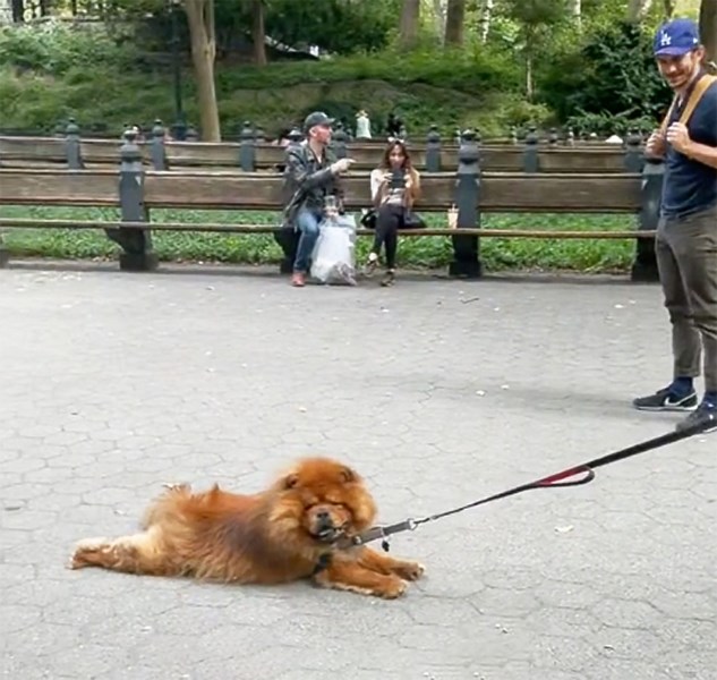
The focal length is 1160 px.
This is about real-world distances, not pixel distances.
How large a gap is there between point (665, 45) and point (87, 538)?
3.56 metres

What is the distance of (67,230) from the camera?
1341cm

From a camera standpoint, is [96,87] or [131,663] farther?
[96,87]

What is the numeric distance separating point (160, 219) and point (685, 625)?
35.6 ft

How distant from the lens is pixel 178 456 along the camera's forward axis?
227 inches

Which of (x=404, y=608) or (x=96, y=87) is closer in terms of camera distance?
(x=404, y=608)

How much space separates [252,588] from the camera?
4207 mm

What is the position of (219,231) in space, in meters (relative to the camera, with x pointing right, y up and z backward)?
(-1.37, 1.07, -11.42)

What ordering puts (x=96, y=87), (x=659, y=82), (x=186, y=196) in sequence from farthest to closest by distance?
(x=96, y=87) → (x=659, y=82) → (x=186, y=196)

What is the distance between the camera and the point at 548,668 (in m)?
3.63

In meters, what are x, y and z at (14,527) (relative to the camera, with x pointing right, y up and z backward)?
(-1.43, -0.78, -4.83)

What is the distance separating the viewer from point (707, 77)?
5754mm

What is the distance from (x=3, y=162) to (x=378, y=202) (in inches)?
341

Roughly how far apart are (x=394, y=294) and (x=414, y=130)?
21.1 meters

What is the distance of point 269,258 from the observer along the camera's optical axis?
38.8 feet

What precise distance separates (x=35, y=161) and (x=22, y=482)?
15471mm

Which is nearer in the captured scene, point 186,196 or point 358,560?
point 358,560

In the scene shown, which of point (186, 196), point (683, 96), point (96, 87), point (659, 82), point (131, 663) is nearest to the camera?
point (131, 663)

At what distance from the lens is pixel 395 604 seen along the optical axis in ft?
13.4

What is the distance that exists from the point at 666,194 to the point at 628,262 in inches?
203

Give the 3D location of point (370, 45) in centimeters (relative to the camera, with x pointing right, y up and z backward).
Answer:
(40, 935, -3691)

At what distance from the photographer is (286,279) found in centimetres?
1088

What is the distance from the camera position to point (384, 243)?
10594mm
